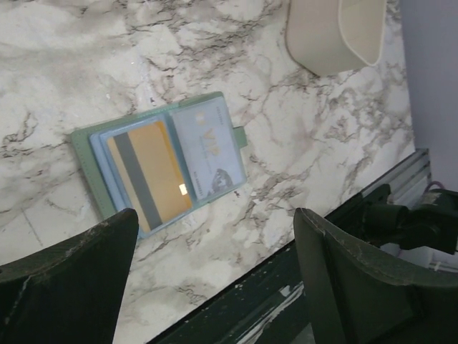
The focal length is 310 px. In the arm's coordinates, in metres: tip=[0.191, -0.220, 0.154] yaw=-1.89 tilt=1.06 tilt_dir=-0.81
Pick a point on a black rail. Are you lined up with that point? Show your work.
Black rail: pixel (275, 274)
Spot straight below the gripper: (117, 200)
Offset right in the image ≈ 0.204 m
Offset up in the image ≈ -0.104 m
Image right, in the arm's axes = (cos(yaw), sin(yaw)) = (cos(-1.89), sin(-1.89)) = (-0.314, -0.949)
Image up, in the arm's axes = (-sin(yaw), cos(yaw)) = (0.949, -0.314)
Move = offset right * image right + offset up * image up = 0.204 * (-0.314, -0.949) + (-0.104) * (0.949, -0.314) = (-0.163, -0.161) m
Goal = tip + move = (0.191, -0.220) + (-0.163, -0.161) = (0.028, -0.381) m
Length of the move = sqrt((-0.163)^2 + (-0.161)^2) = 0.229 m
Lined up (within 0.02 m)? 0.229 >= 0.02, so no
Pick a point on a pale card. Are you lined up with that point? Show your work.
Pale card: pixel (208, 146)
Spot straight below the gripper: (117, 200)
Offset right in the image ≈ 0.087 m
Offset up in the image ≈ 0.048 m
Image right, in the arm's axes = (cos(yaw), sin(yaw)) = (cos(-1.89), sin(-1.89)) = (-0.314, -0.949)
Image up, in the arm's axes = (-sin(yaw), cos(yaw)) = (0.949, -0.314)
Move = offset right * image right + offset up * image up = 0.087 * (-0.314, -0.949) + 0.048 * (0.949, -0.314) = (0.018, -0.098) m
Goal = tip + move = (0.191, -0.220) + (0.018, -0.098) = (0.209, -0.318) m
Length of the move = sqrt(0.018^2 + (-0.098)^2) = 0.100 m
Lined up (within 0.02 m)? 0.100 >= 0.02, so no
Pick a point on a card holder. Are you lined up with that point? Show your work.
Card holder: pixel (162, 165)
Spot straight below the gripper: (117, 200)
Offset right in the image ≈ 0.039 m
Offset up in the image ≈ 0.029 m
Image right, in the arm's axes = (cos(yaw), sin(yaw)) = (cos(-1.89), sin(-1.89)) = (-0.314, -0.949)
Image up, in the arm's axes = (-sin(yaw), cos(yaw)) = (0.949, -0.314)
Move = offset right * image right + offset up * image up = 0.039 * (-0.314, -0.949) + 0.029 * (0.949, -0.314) = (0.015, -0.046) m
Goal = tip + move = (0.191, -0.220) + (0.015, -0.046) = (0.206, -0.266) m
Length of the move = sqrt(0.015^2 + (-0.046)^2) = 0.048 m
Lined up (within 0.02 m)? 0.048 >= 0.02, so no
